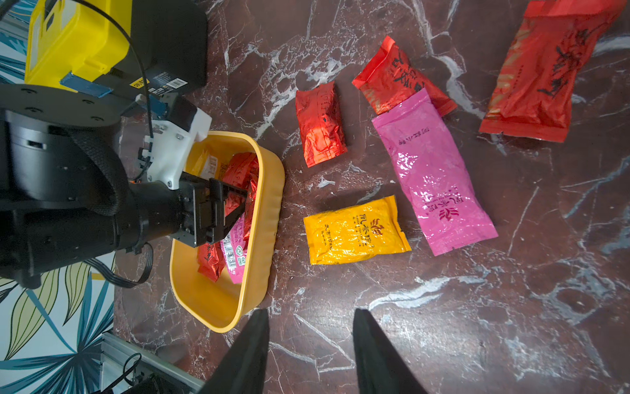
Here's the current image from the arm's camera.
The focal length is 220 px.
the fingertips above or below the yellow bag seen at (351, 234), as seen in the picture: below
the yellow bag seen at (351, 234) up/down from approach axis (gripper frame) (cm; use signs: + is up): -5.4
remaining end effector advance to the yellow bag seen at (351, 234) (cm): 13.1
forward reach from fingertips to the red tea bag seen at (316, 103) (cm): 23.0
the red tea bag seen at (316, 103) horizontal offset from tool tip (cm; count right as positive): 0.6
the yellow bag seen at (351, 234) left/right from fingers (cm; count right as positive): 4.3
